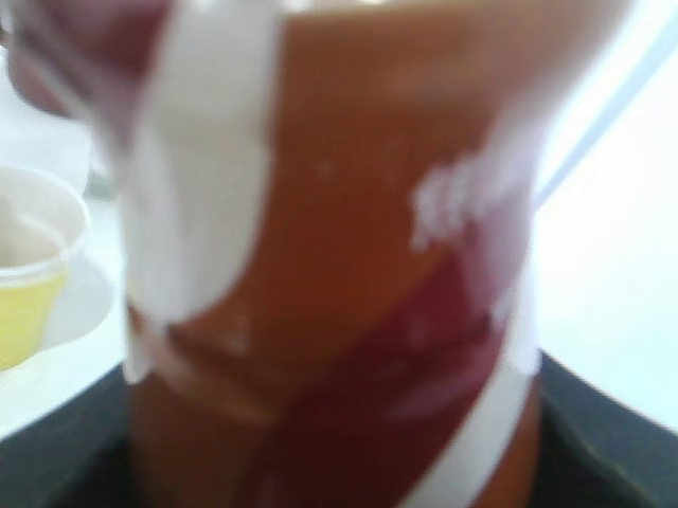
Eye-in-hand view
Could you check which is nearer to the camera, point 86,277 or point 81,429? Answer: Point 81,429.
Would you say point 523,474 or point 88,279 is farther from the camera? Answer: Point 88,279 is the farther one.
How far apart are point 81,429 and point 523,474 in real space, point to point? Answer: Straight line: 6.4 cm.
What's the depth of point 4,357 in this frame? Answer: Point 4,357 sits about 20.8 cm away.
